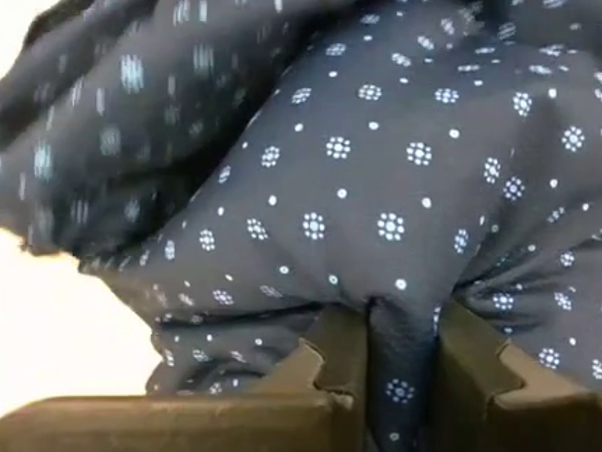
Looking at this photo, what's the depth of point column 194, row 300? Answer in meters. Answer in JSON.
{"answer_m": 0.115}
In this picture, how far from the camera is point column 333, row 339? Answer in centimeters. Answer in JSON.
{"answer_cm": 7.6}
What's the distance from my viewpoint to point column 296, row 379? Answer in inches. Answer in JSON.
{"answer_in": 2.5}
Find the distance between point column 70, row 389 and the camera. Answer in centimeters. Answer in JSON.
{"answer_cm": 23.7}
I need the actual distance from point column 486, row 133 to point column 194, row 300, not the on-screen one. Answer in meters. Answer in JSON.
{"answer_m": 0.080}
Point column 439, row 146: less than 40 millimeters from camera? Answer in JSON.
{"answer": false}
